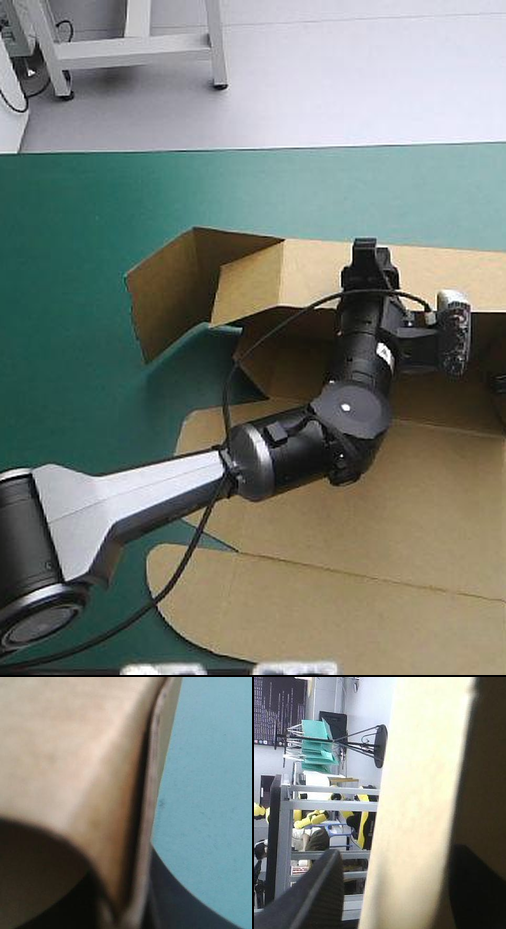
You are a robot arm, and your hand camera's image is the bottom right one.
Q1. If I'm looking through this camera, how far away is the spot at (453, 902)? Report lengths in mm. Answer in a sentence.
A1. The distance between the camera and the spot at (453, 902) comes out to 112 millimetres.

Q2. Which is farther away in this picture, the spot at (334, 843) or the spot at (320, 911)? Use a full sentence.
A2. Of the spot at (334, 843) and the spot at (320, 911), the more remote from the camera is the spot at (334, 843).

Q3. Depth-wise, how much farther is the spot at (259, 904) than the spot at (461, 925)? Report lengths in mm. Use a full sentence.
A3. The range offset of the spot at (259, 904) beyond the spot at (461, 925) is 2364 millimetres.

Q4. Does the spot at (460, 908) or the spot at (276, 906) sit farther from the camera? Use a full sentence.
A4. Between the spot at (460, 908) and the spot at (276, 906), the more distant from the lens is the spot at (460, 908).

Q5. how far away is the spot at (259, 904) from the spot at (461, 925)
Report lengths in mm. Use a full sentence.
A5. Between the spot at (461, 925) and the spot at (259, 904), the distance is 2633 millimetres.

